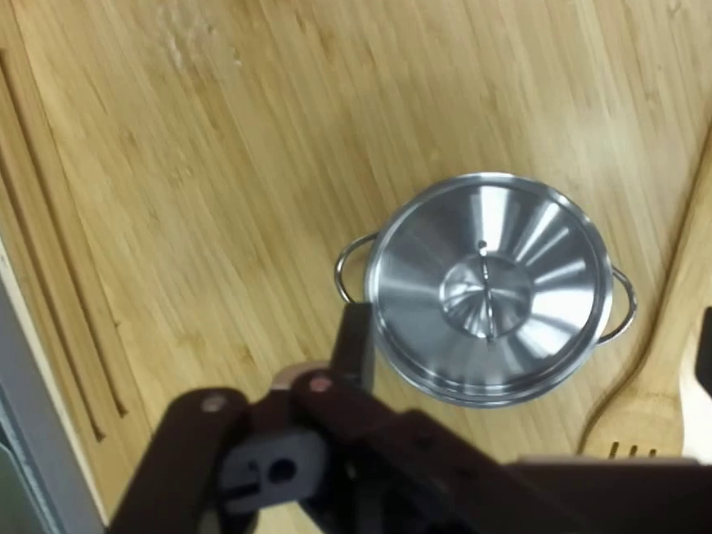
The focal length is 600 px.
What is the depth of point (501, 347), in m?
0.309
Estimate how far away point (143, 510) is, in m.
0.083
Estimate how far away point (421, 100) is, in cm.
33.2
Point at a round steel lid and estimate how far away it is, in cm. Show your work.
Location: (489, 281)
Edges: (468, 175), (512, 402)
Size in the image = sqrt((512 - 468)^2 + (402 - 175)^2) = 231 px
Physical size ≈ 11.7 cm
Depth = focal length * physical size / size in the image = 600 * 11.7 / 231 = 30.4 cm
